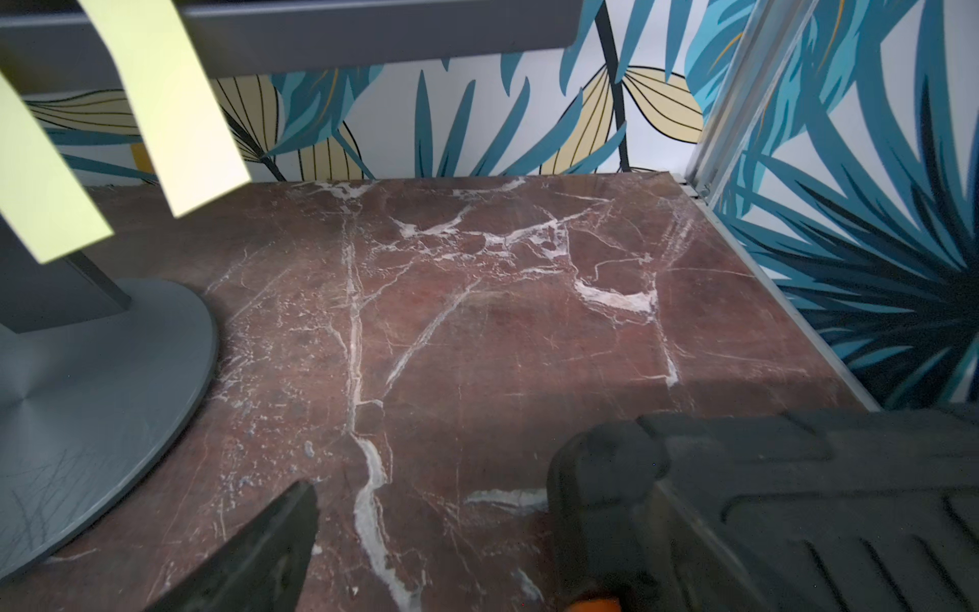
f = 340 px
Where's the black ribbed case seen at (x=794, y=504) relative to you, gripper frame, all three ways?

right by 10 centimetres, down by 2 centimetres and forward by 1 centimetre

